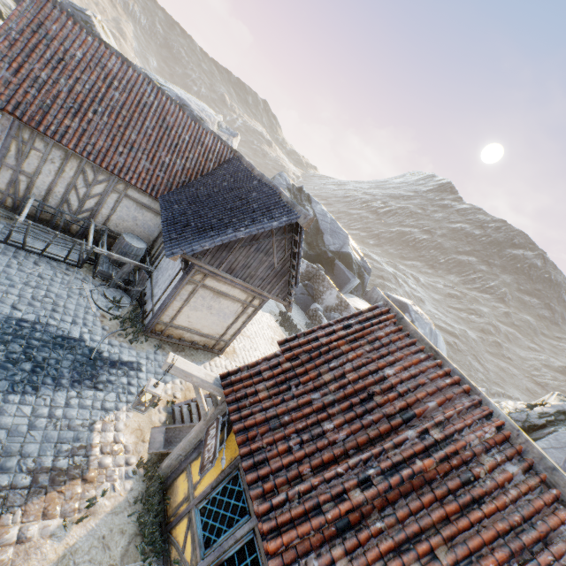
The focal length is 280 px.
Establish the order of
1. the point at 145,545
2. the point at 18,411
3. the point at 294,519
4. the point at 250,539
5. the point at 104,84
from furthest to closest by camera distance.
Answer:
1. the point at 104,84
2. the point at 18,411
3. the point at 145,545
4. the point at 250,539
5. the point at 294,519

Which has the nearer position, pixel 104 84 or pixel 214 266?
pixel 214 266

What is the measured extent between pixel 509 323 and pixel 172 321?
261 feet

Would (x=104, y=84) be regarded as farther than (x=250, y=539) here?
Yes

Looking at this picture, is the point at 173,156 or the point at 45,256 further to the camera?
the point at 173,156

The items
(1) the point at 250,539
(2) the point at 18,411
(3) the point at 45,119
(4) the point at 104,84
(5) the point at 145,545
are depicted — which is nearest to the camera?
(1) the point at 250,539

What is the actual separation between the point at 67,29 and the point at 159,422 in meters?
12.4

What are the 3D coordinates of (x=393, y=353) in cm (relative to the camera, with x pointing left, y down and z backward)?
(-208, 131, -529)

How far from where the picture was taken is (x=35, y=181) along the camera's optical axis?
902 centimetres

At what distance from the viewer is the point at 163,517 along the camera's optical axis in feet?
17.8

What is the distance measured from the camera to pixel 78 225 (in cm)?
1020

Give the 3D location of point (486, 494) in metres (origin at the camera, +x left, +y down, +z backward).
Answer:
(-2.63, 2.73, -3.65)

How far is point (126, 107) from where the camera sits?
33.0 ft

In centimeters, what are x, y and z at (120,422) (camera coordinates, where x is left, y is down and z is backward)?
(369, 317, -644)

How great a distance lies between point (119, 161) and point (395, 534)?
1182 centimetres

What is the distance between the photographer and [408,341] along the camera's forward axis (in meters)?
5.42

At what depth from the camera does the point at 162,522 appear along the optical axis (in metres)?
5.46

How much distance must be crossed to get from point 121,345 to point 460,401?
8261 millimetres

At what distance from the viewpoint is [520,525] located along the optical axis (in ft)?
11.2

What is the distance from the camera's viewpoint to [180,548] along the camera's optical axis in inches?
194

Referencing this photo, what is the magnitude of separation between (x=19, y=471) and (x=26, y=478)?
17cm

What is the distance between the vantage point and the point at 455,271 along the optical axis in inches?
3147

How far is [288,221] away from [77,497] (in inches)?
288
